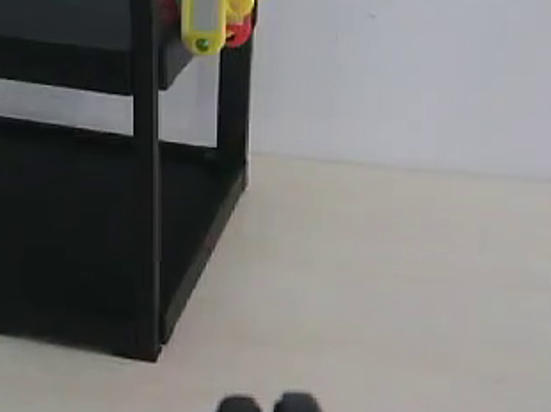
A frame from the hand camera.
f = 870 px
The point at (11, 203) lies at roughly 59.5 centimetres from the camera.
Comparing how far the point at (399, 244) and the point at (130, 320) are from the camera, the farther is the point at (399, 244).
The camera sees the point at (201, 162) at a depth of 65.7 centimetres.
